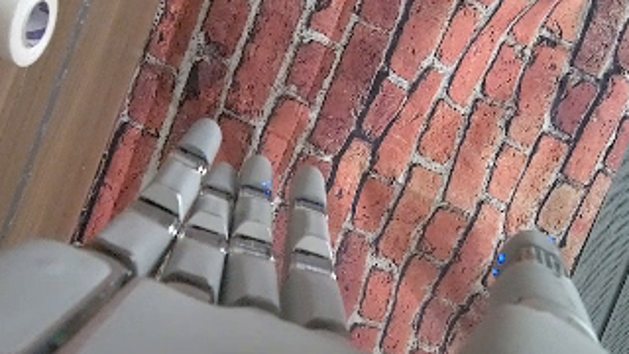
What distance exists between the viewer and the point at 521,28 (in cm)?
78.5

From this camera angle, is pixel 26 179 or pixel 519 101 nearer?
pixel 26 179

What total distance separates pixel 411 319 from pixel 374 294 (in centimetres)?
9.5

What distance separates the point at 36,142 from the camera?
1.277ft

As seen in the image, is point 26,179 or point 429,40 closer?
point 26,179

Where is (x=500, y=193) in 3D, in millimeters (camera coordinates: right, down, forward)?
(326, 30, 790)

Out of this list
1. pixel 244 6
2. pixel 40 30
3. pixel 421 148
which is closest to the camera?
pixel 40 30

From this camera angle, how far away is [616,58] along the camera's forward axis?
80.7 centimetres

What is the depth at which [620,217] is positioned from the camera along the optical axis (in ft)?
5.056

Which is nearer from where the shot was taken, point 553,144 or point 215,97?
point 215,97

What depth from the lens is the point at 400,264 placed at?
806 mm

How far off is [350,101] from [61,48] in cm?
40.9

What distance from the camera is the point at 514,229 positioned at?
81.9cm

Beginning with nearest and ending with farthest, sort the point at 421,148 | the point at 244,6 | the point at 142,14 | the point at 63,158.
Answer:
the point at 63,158
the point at 142,14
the point at 244,6
the point at 421,148

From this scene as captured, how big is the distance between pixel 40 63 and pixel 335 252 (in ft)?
1.713

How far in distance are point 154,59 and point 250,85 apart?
0.514 feet

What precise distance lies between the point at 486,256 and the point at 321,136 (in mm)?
368

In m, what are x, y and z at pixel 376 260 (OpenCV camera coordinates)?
(0.110, 0.143, 0.790)

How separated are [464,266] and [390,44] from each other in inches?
15.21

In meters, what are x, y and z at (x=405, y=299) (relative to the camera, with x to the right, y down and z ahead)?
(0.169, 0.215, 0.813)

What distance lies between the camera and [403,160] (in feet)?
2.489

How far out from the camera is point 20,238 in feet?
1.425

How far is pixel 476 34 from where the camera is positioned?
729mm
